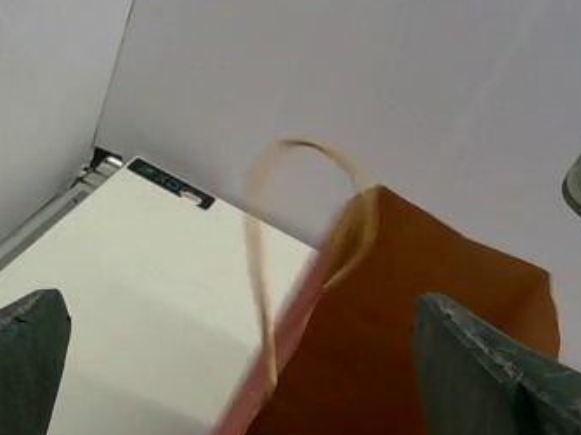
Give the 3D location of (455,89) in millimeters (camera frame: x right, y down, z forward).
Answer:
(169, -132, 710)

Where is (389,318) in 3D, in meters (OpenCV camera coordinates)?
(0.065, 0.067, 0.455)

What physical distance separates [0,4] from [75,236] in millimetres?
260

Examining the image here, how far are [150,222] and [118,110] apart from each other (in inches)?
6.31

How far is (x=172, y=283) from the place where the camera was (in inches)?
26.80

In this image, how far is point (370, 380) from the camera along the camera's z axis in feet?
1.593

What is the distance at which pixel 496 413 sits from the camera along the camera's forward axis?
0.096m

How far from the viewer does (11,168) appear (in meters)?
0.630

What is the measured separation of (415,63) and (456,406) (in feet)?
2.056

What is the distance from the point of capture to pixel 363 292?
17.72 inches

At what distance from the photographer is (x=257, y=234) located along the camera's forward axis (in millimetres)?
807

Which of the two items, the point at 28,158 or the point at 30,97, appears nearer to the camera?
the point at 30,97

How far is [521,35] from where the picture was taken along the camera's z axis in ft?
2.198

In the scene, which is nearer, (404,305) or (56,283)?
(404,305)

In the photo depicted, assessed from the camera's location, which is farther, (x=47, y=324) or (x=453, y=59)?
(x=453, y=59)

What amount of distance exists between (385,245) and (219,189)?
437mm

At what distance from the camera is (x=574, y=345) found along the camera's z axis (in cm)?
82.1

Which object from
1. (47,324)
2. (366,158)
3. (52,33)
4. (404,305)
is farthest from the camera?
(366,158)

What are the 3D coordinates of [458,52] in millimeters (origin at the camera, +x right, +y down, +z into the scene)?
(168, -165, 691)

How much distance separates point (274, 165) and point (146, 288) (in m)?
0.227

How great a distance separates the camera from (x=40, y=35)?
0.566m

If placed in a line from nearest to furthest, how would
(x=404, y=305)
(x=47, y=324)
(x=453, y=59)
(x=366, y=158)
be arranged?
(x=47, y=324) < (x=404, y=305) < (x=453, y=59) < (x=366, y=158)

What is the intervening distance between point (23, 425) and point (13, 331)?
0.019 metres
